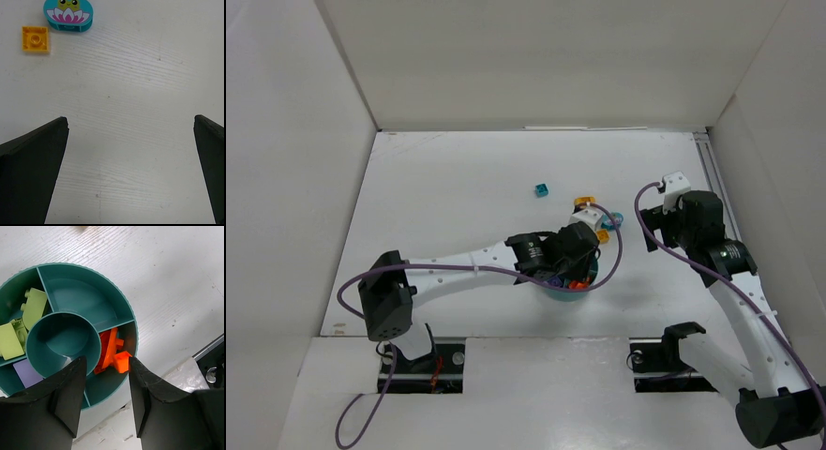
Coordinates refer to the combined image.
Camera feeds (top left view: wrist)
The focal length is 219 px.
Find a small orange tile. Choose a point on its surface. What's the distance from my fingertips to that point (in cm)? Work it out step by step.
Where the fingertips would meet: pixel (130, 121), depth ≈ 14.9 cm
Small orange tile: pixel (36, 39), depth ≈ 29.0 cm
Forward = object depth - fingertip depth = 29.0 - 14.9 = 14.1 cm
Right of the fingertips ≈ -13.1 cm
Down from the fingertips ≈ -9.0 cm
Distance = √(forward² + right² + down²) = √(14.1² + (-13.1)² + (-9.0)²) = 21.2 cm
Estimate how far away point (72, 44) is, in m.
0.32
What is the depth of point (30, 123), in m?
0.30
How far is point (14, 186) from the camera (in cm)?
8.5
